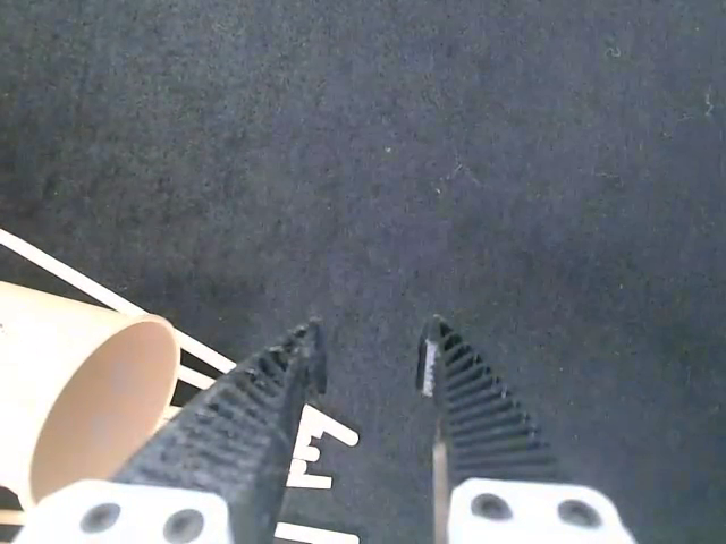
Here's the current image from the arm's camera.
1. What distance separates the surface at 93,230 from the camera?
approximately 223 mm
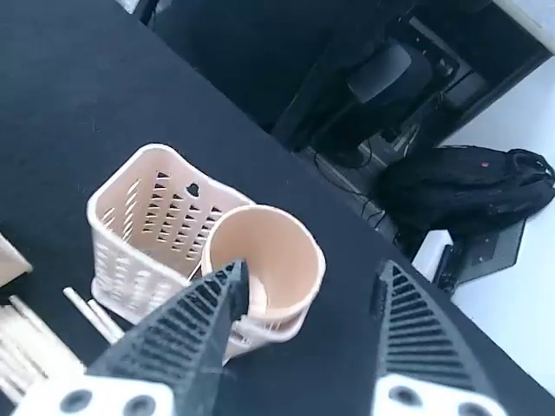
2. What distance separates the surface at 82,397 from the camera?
approximately 75 mm
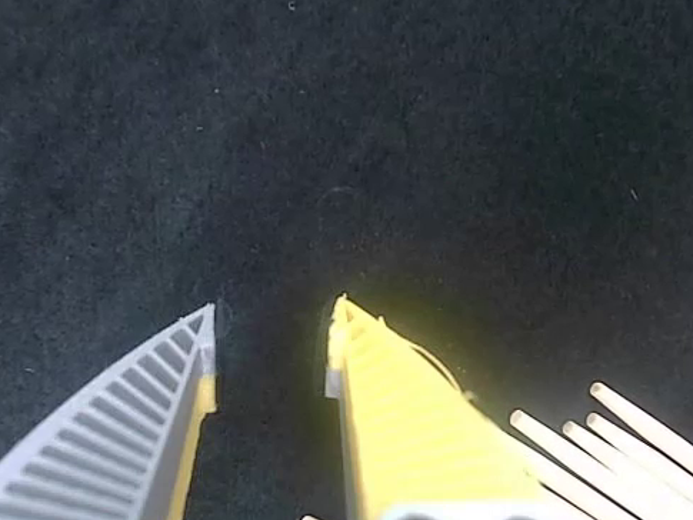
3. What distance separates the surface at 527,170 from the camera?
approximately 161 mm
